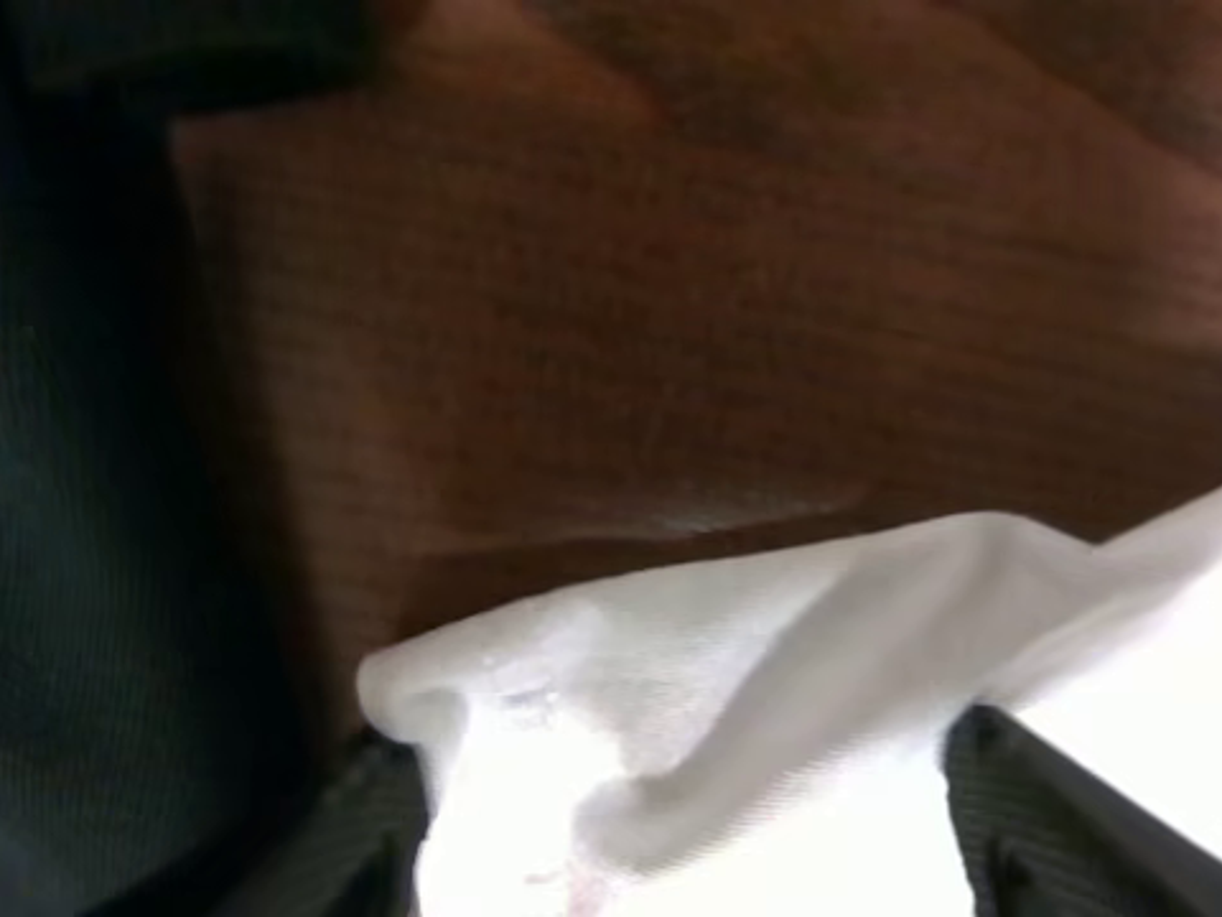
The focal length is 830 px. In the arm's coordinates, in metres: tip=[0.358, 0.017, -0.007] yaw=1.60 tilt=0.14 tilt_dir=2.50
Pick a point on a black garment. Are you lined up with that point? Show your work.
Black garment: at (87, 729)
Spot straight below the gripper: (682, 753)
Offset right in the picture ≈ -0.062 m
Offset up in the picture ≈ 0.009 m
Picture right, in the arm's axes = (cos(yaw), sin(yaw)) = (cos(1.60), sin(1.60)) = (-0.029, 1.000)
Picture up, in the arm's axes = (-sin(yaw), cos(yaw)) = (-1.000, -0.029)
Move = offset right × picture right + offset up × picture up = -0.062 × (-0.029, 1.000) + 0.009 × (-1.000, -0.029) = (-0.007, -0.062) m
Goal = tip + move = (0.358, 0.017) + (-0.007, -0.062) = (0.351, -0.045) m
Distance to move = √((-0.007)² + (-0.062)²) = 0.062 m
Lined up (within 0.02 m)? 0.062 ≥ 0.02, so no
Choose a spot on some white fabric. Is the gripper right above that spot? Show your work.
White fabric: at (675, 724)
Spot straight below the gripper: (682, 753)
Offset right in the picture ≈ -0.001 m
Offset up in the picture ≈ 0.006 m
Picture right, in the arm's axes = (cos(yaw), sin(yaw)) = (cos(1.60), sin(1.60)) = (-0.029, 1.000)
Picture up, in the arm's axes = (-sin(yaw), cos(yaw)) = (-1.000, -0.029)
Move = offset right × picture right + offset up × picture up = -0.001 × (-0.029, 1.000) + 0.006 × (-1.000, -0.029) = (-0.006, -0.001) m
Goal = tip + move = (0.358, 0.017) + (-0.006, -0.001) = (0.352, 0.016) m
Distance to move = √((-0.006)² + (-0.001)²) = 0.006 m
Lined up (within 0.02 m)? 0.006 < 0.02, so yes
